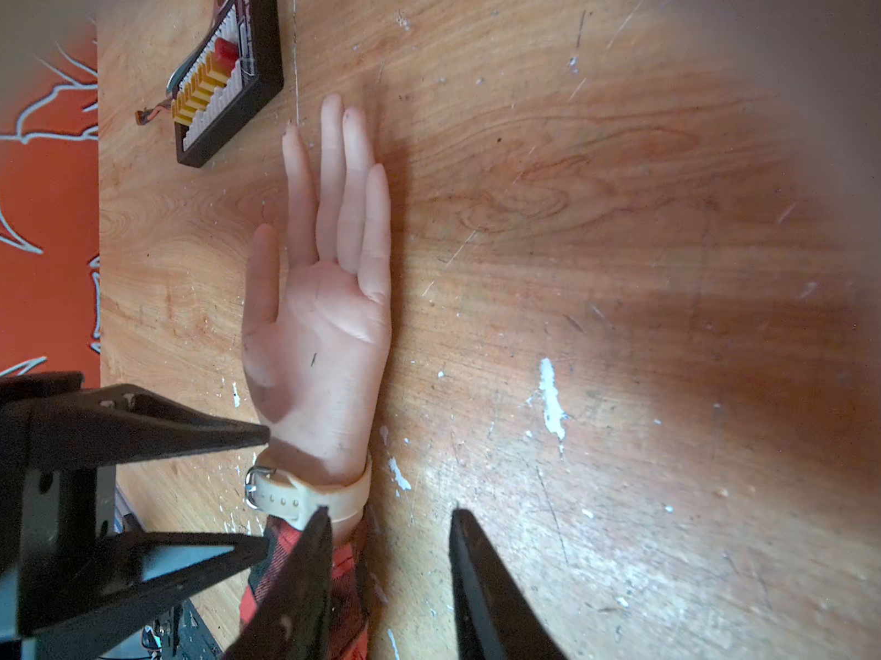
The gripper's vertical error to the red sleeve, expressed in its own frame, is 12 centimeters down.
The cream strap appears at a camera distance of 18 centimeters.
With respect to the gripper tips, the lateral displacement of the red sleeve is 2 centimeters left.
